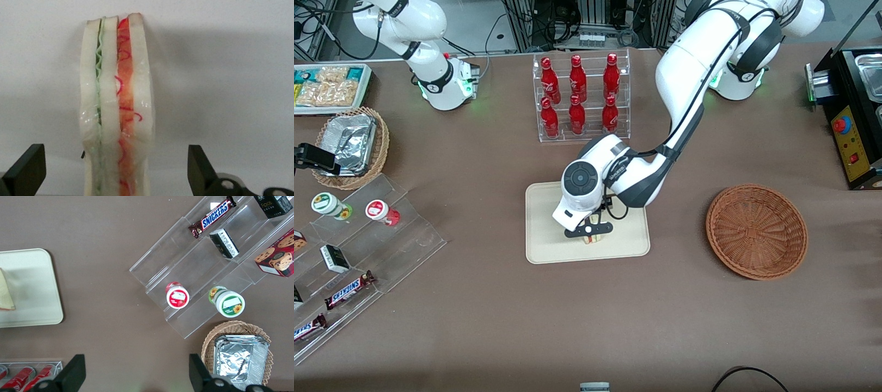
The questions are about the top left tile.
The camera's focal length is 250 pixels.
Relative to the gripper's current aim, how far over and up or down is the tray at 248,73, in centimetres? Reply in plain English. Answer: Move 11.3 cm to the right and 4.0 cm up to align with the tray at 248,73.
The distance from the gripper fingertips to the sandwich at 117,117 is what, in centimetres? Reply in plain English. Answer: 3.3 cm in a straight line.
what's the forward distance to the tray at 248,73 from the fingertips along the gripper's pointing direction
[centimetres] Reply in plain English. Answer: 6.1 cm along the approach axis.
